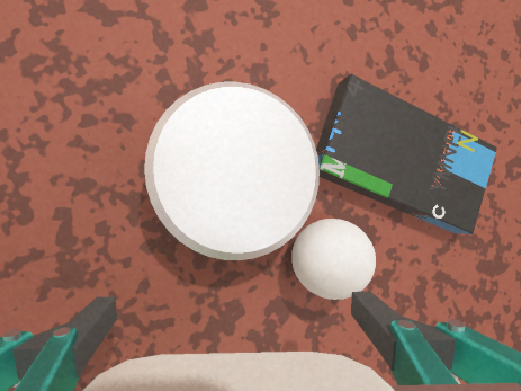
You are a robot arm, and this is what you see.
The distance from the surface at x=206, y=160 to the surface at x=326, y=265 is 7.5 centimeters.
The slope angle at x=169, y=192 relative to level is 0°.
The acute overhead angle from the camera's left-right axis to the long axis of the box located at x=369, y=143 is 20°.
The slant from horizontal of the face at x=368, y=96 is 0°.
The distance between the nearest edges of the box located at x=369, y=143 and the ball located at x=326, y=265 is 2.4 centimeters.
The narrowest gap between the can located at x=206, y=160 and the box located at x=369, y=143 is 0.9 centimeters.
